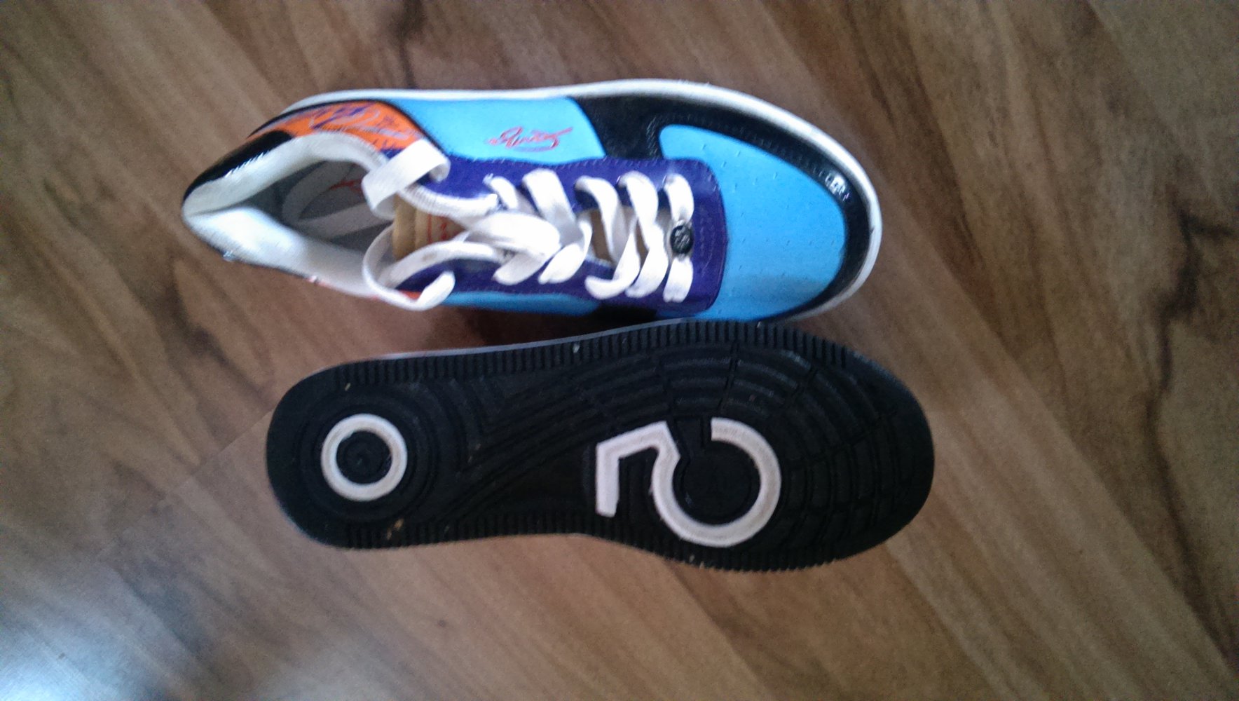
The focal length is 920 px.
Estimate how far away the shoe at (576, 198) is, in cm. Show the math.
Opposite edges: (181, 198), (883, 224)
Physical span parallel to the image plane ≈ 28.9 cm
Span in the image = √((883 − 181)² + (224 − 198)²) = 702 px
Depth = focal length × physical span / span in the image = 920 × 28.9 / 702 = 37.9 cm
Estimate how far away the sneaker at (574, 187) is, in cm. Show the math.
Opposite edges: (185, 191), (880, 209)
Physical span parallel to the image plane ≈ 28.6 cm
Span in the image = √((880 − 185)² + (209 − 191)²) = 695 px
Depth = focal length × physical span / span in the image = 920 × 28.6 / 695 = 37.9 cm
